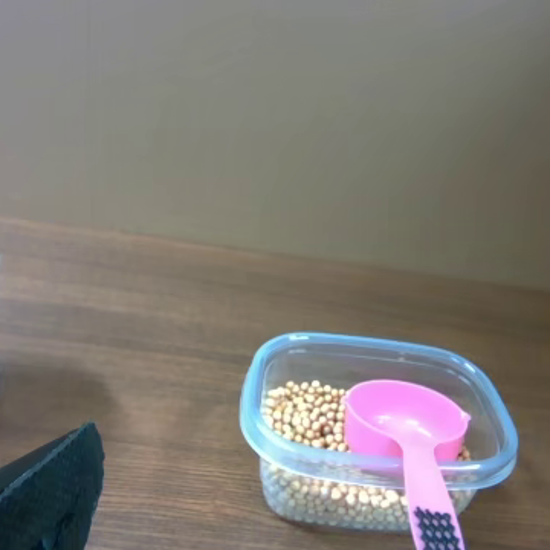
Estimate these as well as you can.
how far forward along the gripper's pointing direction is the container near <312, 475> relative to the finger tips
Report lengths in centimetres.
=> 11.1
Would you need to slide right to line up with the container near <312, 475>? Yes or no?
=> No
Which way, and how far, should the hand shift sideways to be centered on the scoop near <404, 419>? Report lengths in centimetres.
=> right: 3.8
how far forward must the claw go to be level with the scoop near <404, 419>
Report lengths in centimetres.
=> 18.2
